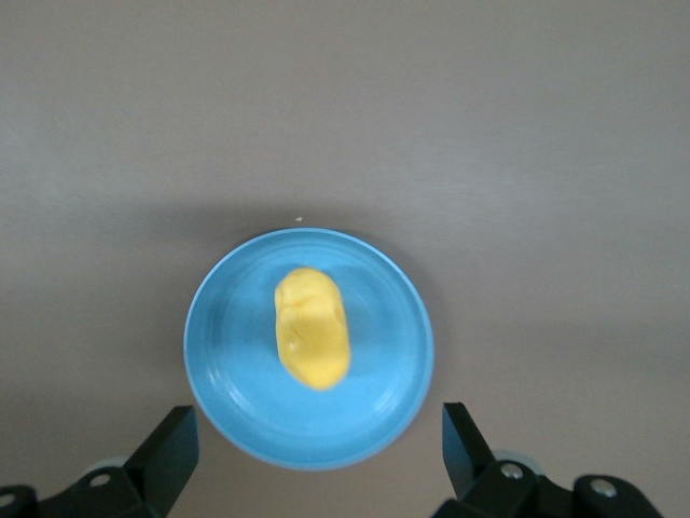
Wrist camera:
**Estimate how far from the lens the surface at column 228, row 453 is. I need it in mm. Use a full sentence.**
The surface at column 228, row 453 has a depth from the camera of 370 mm.

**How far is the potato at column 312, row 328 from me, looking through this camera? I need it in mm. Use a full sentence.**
The distance from the camera to the potato at column 312, row 328 is 307 mm.

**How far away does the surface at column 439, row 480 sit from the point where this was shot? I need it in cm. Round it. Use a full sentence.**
The estimated depth of the surface at column 439, row 480 from the camera is 37 cm.

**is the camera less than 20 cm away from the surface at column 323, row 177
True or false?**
False

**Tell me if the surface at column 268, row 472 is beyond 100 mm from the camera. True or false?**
True

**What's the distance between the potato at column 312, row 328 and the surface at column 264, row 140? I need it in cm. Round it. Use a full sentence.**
The distance from the potato at column 312, row 328 to the surface at column 264, row 140 is 16 cm.

